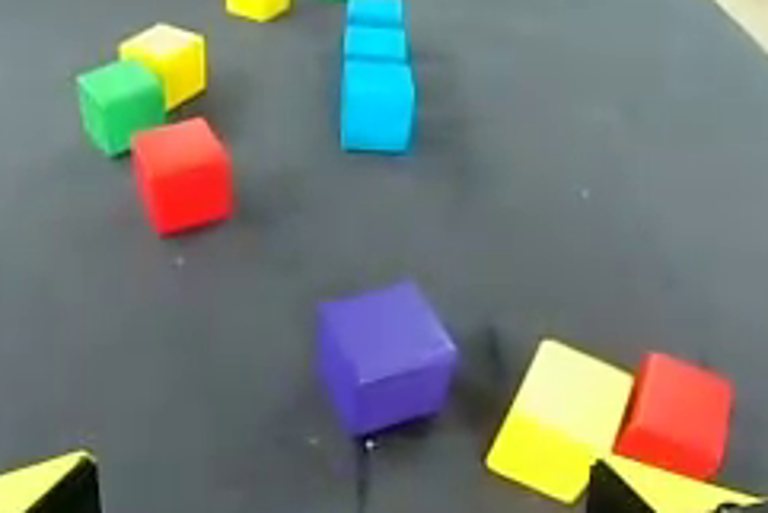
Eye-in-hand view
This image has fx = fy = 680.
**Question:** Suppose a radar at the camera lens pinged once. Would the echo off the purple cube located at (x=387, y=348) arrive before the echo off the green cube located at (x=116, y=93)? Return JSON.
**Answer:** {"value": "yes"}

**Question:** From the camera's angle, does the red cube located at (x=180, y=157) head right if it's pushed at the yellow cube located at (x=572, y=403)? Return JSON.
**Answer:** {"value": "yes"}

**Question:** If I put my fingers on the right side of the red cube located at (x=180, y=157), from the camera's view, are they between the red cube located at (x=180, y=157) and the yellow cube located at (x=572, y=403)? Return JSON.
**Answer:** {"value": "yes"}

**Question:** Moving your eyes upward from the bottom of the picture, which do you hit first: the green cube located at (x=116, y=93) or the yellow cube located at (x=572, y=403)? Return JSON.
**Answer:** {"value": "the yellow cube"}

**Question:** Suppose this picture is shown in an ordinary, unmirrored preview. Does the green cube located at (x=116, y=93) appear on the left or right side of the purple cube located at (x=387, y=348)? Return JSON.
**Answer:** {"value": "left"}

